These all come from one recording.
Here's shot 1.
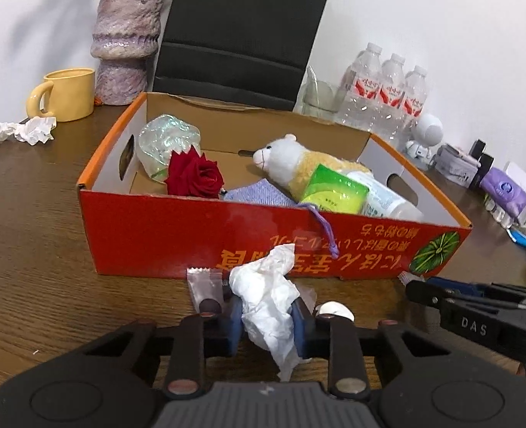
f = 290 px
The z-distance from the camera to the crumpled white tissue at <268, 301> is 0.13 m.
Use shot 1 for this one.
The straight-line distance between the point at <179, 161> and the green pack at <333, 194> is 0.13 m.
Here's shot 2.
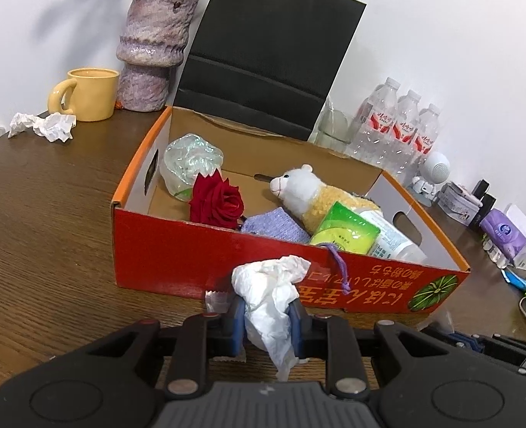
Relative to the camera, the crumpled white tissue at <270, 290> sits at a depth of 0.14 m.
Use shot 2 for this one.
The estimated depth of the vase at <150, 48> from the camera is 0.41 m.
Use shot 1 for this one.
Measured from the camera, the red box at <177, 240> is 0.17 m away.
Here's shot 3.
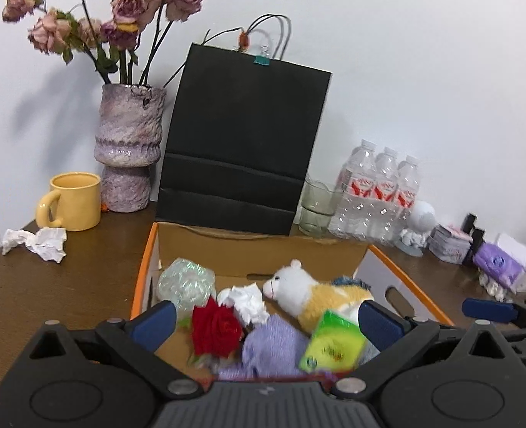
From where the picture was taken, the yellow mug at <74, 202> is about 0.39 m away.
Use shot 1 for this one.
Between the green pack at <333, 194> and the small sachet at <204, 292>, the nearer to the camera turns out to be the small sachet.
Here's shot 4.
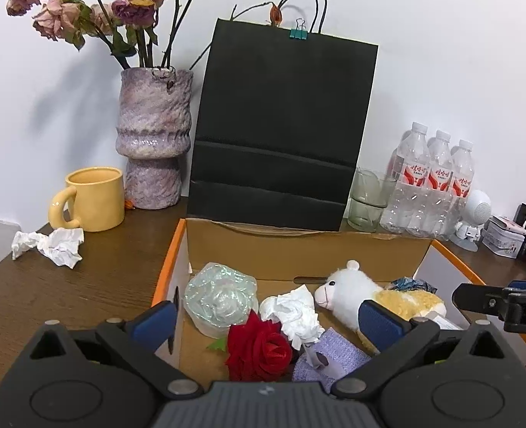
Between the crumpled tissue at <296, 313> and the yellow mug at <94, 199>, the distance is 0.32 m.
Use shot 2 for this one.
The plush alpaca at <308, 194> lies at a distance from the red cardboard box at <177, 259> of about 0.18 m.
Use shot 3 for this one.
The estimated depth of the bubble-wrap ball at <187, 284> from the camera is 0.28 m.
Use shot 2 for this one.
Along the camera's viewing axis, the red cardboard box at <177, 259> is 0.17 m out.
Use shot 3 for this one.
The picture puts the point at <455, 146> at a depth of 0.63 m.
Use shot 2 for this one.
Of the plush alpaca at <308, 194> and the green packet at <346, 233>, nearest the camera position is the green packet.
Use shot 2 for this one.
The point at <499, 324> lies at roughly 0.31 m from the camera.
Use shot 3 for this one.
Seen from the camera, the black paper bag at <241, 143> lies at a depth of 0.49 m.
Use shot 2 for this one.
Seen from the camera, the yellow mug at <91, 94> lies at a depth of 0.37 m.
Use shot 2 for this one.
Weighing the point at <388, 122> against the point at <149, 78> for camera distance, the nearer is the point at <149, 78>.
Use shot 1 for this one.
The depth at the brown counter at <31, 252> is 0.17 m.
